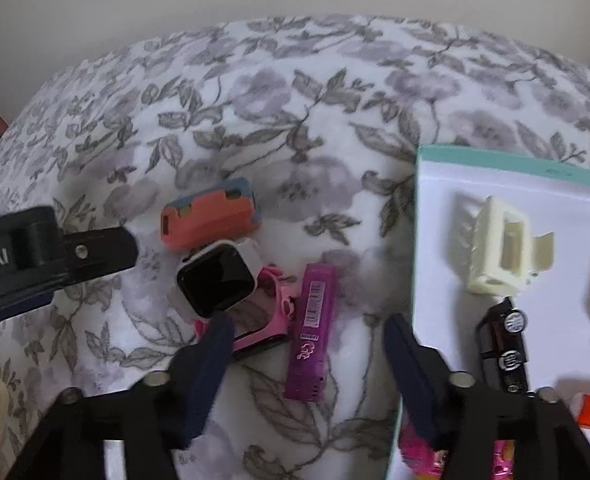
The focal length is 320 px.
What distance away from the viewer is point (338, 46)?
0.987 feet

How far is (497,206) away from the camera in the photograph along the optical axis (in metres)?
0.15

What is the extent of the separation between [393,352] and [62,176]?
1.317 ft

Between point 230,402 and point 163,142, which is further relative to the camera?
point 163,142

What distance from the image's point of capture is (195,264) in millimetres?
155

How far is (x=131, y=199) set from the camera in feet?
0.84

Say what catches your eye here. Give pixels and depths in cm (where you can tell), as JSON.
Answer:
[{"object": "purple bar", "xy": [312, 330], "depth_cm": 16.8}, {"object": "tray", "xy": [423, 233]}]

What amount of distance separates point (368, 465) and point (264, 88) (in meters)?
0.32

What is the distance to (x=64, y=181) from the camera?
301mm

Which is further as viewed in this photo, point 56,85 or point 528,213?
point 56,85

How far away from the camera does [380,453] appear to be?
0.457ft

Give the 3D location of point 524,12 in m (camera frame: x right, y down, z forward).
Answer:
(0.292, -0.292, 0.239)

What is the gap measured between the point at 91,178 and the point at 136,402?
0.31m

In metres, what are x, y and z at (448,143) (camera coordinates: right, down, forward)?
(0.119, -0.075, 0.216)

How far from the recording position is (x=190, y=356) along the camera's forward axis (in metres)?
0.09

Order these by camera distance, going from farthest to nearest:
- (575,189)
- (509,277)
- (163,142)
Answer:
(163,142) > (575,189) > (509,277)

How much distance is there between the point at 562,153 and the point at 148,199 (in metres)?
0.37

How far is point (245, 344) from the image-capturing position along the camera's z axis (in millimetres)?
165
